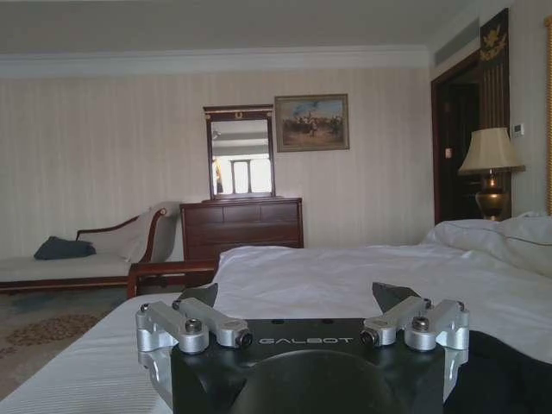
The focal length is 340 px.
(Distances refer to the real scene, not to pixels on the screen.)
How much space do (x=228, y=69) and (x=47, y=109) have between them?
6.427 ft

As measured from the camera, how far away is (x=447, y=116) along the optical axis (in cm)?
361.9

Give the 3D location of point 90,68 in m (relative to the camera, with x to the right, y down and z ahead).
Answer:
(-1.976, -1.522, 3.563)

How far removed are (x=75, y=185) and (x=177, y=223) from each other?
1.220 metres

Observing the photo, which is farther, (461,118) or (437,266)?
(461,118)

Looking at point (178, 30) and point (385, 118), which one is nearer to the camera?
point (178, 30)

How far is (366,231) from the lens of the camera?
12.491 feet

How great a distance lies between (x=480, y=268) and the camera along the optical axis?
3.628 feet

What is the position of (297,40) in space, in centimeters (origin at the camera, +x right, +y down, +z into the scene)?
(20.7, -177.2, 348.0)

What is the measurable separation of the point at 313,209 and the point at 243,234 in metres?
0.913

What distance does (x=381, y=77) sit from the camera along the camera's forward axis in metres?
3.750

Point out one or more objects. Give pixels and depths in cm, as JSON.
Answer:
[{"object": "shirt", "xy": [508, 370], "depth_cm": 42.9}]

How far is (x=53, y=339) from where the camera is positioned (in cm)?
231.3

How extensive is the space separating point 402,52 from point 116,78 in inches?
122.74

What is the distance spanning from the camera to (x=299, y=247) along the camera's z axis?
3306 millimetres

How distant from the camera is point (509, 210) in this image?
2.643m

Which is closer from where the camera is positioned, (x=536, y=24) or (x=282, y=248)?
(x=282, y=248)

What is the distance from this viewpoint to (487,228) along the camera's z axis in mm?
1530
